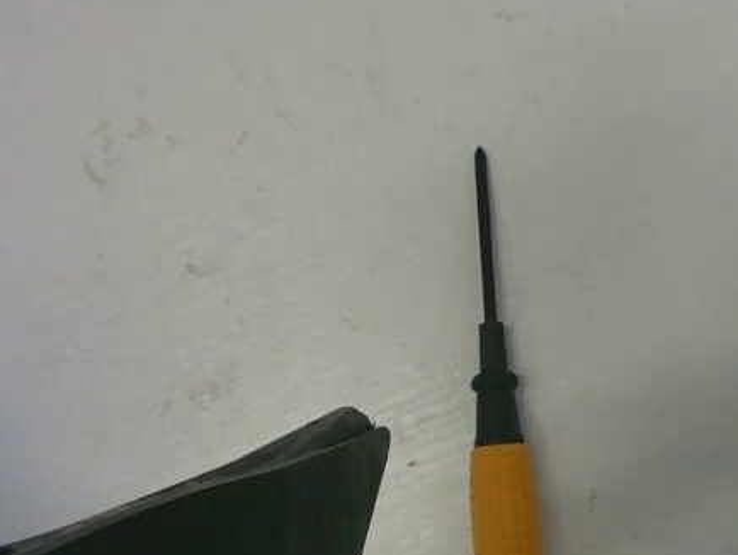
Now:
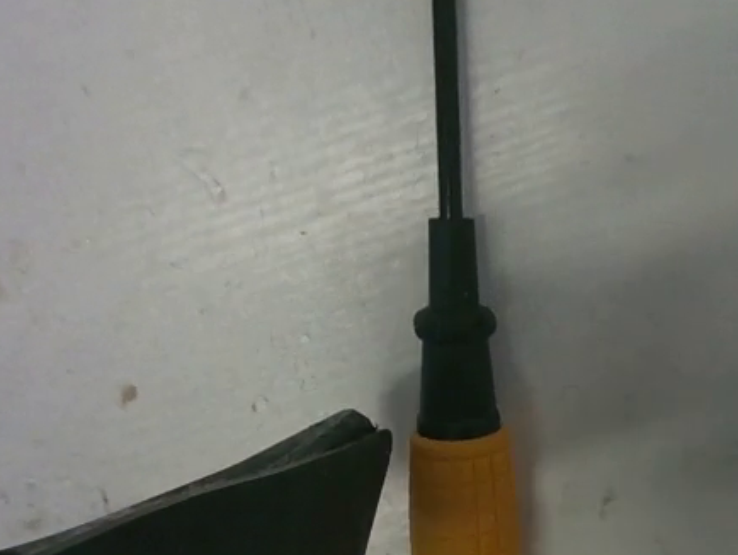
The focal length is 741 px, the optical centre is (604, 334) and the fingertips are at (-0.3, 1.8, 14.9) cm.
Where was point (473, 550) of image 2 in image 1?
[512, 513]
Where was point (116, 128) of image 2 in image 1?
[300, 295]
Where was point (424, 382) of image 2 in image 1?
[477, 417]
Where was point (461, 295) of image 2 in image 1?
[496, 363]
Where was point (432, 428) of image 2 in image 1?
[482, 441]
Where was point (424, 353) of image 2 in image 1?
[477, 400]
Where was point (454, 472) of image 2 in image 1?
[494, 463]
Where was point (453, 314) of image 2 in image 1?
[491, 372]
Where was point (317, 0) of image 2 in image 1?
[417, 222]
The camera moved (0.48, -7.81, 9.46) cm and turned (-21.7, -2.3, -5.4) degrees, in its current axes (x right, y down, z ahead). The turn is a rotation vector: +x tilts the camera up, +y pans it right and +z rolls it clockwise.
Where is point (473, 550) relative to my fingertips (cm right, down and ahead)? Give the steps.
Same point in image 1: (512, 513)
Lens distortion: small
Without the rotation = (512, 513) rotated by (21.7, 2.3, 5.4) degrees = (541, 221)
Shift in y = 221 - 550 = -329 px
Pixels from centre = 221 - 334 = -113 px
Depth = (focal length * move down - pixels from centre * move ahead) / shift = (741 * (-7.81) - (-113) * 9.46) / (-329) = (-5787.21 - (-1068.98)) / (-329) = -4718.23 / (-329) = 14.3 cm
Right of the camera = (x - centre x) * depth / focal length = (473 - 604) * 14.3 / 741 = -2.5 cm
Down from the camera = (y - centre y) * depth / focal length = (550 - 334) * 14.3 / 741 = 4.2 cm
Offset = (right, down, depth) - fingertips = (-2.5, 4.2, 14.3) - (-0.3, 1.8, 14.9) = (-2.2, 2.4, -0.6) cm
Between the fingers? maybe
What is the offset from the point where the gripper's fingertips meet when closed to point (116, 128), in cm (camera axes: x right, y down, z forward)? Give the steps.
Same point in image 1: (300, 295)
Lens distortion: small
Without the rotation = (300, 295) rotated by (21.7, 2.3, 5.4) degrees = (324, -35)
Shift in x = 324 - 116 = 208 px
Pixels from centre = 324 - 604 = -280 px
Depth = (focal length * move right - pixels from centre * move ahead) / shift = (741 * 0.48 - (-280) * 9.46) / 208 = (355.68 - (-2648.8)) / 208 = 3004.48 / 208 = 14.4 cm
Right of the camera ≈ -9.6 cm
Down from the camera ≈ -4.1 cm
Offset = (right, down, depth) - fingertips = (-9.6, -4.1, 14.4) - (-0.3, 1.8, 14.9) = (-9.3, -5.9, -0.5) cm
Between the fingers? no
